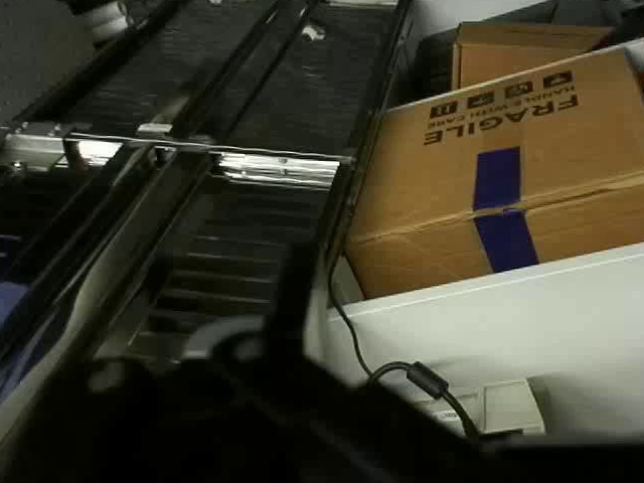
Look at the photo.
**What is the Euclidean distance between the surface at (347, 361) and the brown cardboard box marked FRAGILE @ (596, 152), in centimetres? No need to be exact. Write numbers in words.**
thirty-three centimetres

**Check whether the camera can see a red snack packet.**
nope

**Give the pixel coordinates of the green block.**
not in frame

